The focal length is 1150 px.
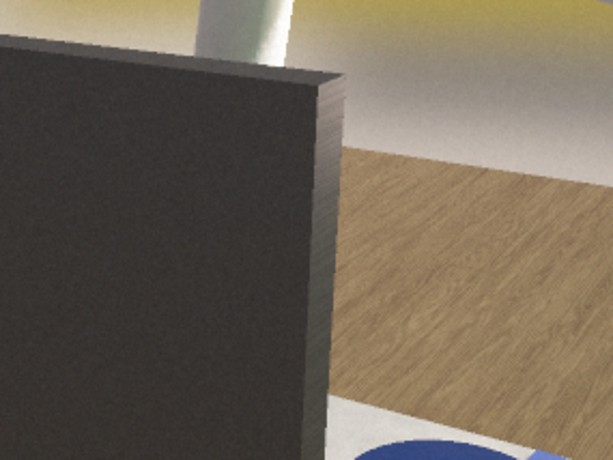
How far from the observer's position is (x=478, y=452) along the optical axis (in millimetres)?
1284

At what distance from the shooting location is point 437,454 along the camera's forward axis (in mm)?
1283

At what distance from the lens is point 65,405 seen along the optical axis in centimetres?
43.6

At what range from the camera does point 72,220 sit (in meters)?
0.409
